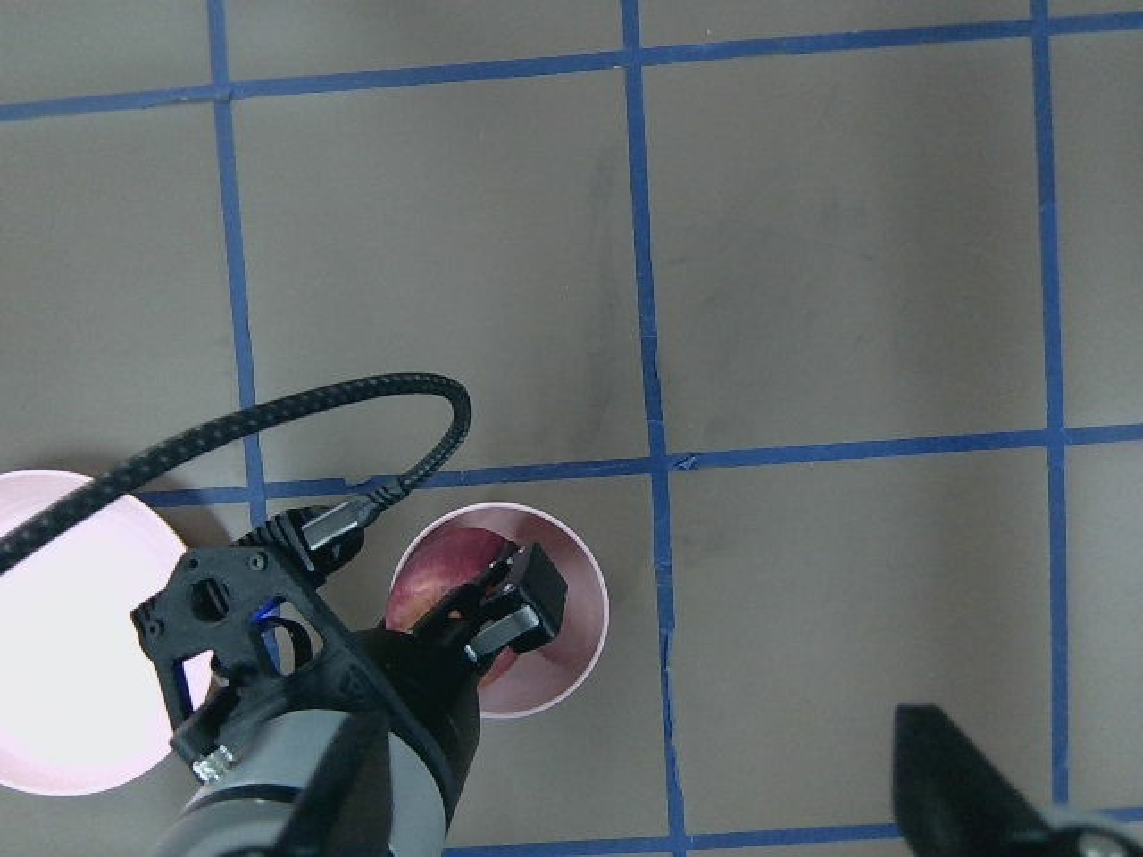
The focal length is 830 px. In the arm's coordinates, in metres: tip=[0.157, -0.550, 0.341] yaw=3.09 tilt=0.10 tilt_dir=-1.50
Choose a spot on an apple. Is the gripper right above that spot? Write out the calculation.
Apple: pixel (454, 557)
Where the gripper would land: (607, 522)
Offset right in the picture ≈ -0.084 m
Offset up in the picture ≈ -0.012 m
Picture right, in the arm's axes = (cos(yaw), sin(yaw)) = (cos(3.09), sin(3.09)) = (-0.999, 0.052)
Picture up, in the arm's axes = (-sin(yaw), cos(yaw)) = (-0.052, -0.999)
Move = offset right × picture right + offset up × picture up = -0.084 × (-0.999, 0.052) + (-0.012) × (-0.052, -0.999) = (0.085, 0.008) m
New position = tip + move = (0.157, -0.550) + (0.085, 0.008) = (0.242, -0.542) m
Length of the move = √(0.085² + 0.008²) = 0.085 m
Lined up (within 0.02 m)? 0.085 ≥ 0.02, so no
